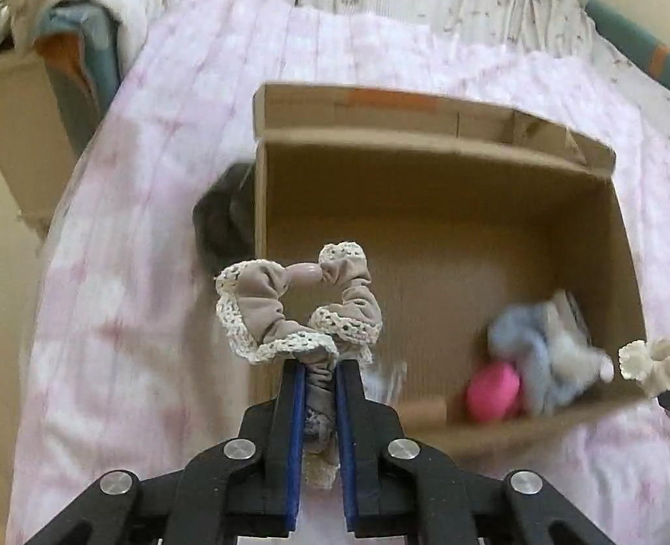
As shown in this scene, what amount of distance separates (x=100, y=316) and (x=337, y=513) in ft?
0.786

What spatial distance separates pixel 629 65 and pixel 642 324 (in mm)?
1237

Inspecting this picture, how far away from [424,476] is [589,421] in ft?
0.722

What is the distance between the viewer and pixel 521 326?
302 mm

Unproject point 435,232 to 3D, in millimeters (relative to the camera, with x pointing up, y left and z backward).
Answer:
(35, -88, -346)

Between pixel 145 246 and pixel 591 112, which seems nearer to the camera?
pixel 145 246

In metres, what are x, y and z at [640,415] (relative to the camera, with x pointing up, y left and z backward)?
(-0.144, -0.307, -0.298)

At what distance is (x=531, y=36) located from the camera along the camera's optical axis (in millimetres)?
968

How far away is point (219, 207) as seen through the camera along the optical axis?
1.104ft

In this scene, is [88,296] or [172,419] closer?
[172,419]

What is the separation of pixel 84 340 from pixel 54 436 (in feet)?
0.282

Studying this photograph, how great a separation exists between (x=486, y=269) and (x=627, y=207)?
32.7cm

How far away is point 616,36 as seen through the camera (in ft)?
3.254

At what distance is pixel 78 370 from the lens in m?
0.271

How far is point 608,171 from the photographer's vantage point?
279 mm

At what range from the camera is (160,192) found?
0.368 metres

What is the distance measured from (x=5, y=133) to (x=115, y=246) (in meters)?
0.646

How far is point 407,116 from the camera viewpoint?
0.411m

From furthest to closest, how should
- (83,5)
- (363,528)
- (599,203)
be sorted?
(83,5)
(599,203)
(363,528)

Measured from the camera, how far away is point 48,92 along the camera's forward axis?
1.810 feet

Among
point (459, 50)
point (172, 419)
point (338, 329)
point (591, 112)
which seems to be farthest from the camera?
point (459, 50)

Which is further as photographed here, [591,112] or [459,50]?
[459,50]

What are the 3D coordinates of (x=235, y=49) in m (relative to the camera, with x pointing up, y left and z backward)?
(0.346, 0.152, -0.544)
